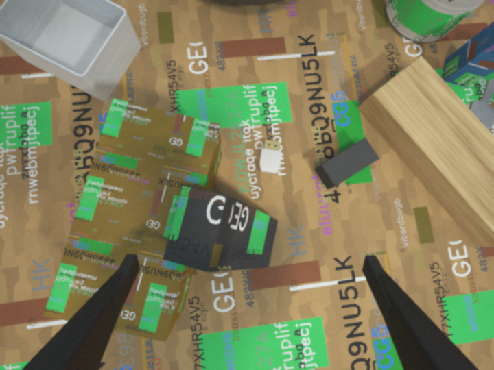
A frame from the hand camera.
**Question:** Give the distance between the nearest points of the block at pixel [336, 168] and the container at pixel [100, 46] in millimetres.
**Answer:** Roughly 200 millimeters

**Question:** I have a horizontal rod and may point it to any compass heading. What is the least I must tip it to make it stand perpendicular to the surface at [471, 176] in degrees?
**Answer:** Roughly 90°

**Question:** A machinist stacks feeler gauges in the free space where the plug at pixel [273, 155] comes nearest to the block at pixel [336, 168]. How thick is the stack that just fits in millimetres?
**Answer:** Roughly 33 millimeters

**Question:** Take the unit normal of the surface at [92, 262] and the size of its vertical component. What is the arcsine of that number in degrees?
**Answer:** Roughly 90°

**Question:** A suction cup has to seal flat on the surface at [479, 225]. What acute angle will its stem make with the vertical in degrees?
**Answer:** Roughly 90°

